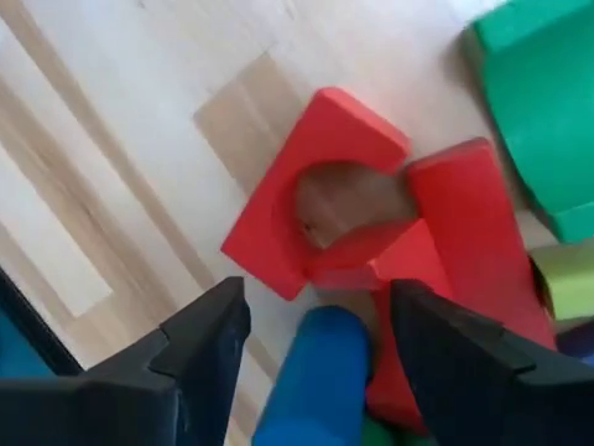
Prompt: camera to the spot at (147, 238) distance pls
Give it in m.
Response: The depth is 0.170 metres.

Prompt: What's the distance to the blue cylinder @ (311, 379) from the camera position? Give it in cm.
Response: It's about 12.0 centimetres away.

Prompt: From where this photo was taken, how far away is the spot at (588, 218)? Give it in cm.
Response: Roughly 9.8 centimetres.

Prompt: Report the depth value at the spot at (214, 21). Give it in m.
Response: Estimated at 0.133 metres.

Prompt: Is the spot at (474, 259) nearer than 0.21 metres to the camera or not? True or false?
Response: True

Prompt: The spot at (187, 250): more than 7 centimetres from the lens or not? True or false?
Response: True

